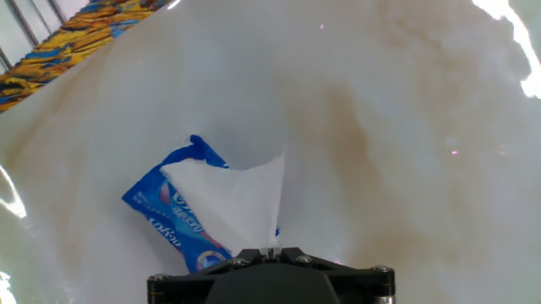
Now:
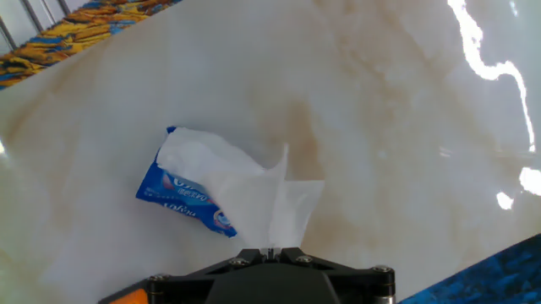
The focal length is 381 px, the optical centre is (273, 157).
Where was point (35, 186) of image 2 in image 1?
[40, 222]
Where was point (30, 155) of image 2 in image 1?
[32, 187]
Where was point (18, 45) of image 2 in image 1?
[13, 64]
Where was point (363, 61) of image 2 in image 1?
[412, 30]
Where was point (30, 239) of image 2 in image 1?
[39, 286]
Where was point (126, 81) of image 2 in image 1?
[133, 89]
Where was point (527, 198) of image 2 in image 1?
out of view
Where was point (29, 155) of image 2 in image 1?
[31, 187]
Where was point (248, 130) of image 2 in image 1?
[279, 131]
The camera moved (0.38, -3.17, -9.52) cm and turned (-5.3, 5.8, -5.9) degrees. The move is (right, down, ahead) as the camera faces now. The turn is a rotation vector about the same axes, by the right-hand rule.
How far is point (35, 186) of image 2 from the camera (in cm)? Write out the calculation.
Match in image 1: (40, 222)
Lens distortion: small
Without the rotation = (40, 222) rotated by (5.3, -5.8, 5.9) degrees = (-18, 162)
Parallax in x = -18 − 35 = -53 px
Pixels from centre = -18 − 273 = -291 px
Depth = (focal length × move right − pixels from centre × move ahead) / parallax = (381 × 0.38 − (-291) × (-9.52)) / (-53) = (144.78 − 2770.32) / (-53) = -2625.54 / (-53) = 49.5 cm
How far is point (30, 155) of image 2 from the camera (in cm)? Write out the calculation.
Match in image 1: (32, 187)
Lens distortion: small
Without the rotation = (32, 187) rotated by (5.3, -5.8, 5.9) degrees = (-26, 124)
Parallax in x = -26 − 30 = -56 px
Pixels from centre = -26 − 273 = -299 px
Depth = (focal length × move right − pixels from centre × move ahead) / parallax = (381 × 0.38 − (-299) × (-9.52)) / (-56) = (144.78 − 2846.48) / (-56) = -2701.7 / (-56) = 48.2 cm
